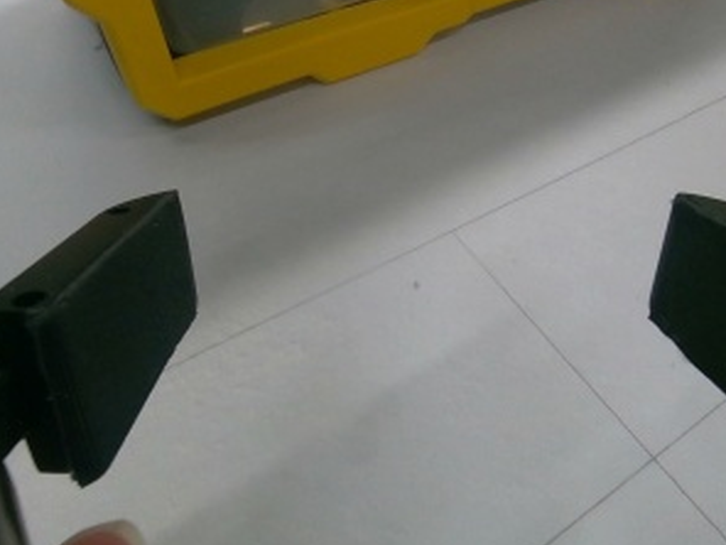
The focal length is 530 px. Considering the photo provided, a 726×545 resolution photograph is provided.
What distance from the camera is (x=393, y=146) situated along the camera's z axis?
21.2 centimetres

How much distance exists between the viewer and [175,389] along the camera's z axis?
6.20 inches

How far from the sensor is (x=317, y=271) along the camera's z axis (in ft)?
0.587

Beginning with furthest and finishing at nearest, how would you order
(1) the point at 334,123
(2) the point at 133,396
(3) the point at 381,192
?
(1) the point at 334,123 → (3) the point at 381,192 → (2) the point at 133,396

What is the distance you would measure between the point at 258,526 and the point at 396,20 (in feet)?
0.656

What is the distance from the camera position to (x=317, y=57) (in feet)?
0.725

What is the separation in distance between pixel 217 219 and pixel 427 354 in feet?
0.291

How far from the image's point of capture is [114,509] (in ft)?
0.459

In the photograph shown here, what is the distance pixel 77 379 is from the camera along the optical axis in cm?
6.9

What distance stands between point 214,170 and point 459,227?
0.095 metres

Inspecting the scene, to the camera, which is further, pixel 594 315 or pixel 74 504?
pixel 594 315

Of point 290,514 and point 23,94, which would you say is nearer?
point 290,514

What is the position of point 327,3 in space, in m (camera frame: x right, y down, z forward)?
(-0.015, -0.113, 0.221)

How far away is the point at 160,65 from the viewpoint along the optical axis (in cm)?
19.0

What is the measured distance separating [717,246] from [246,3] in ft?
0.615

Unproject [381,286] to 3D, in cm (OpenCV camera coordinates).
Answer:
(0.6, 0.4, 17.6)

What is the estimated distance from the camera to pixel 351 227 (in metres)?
0.189
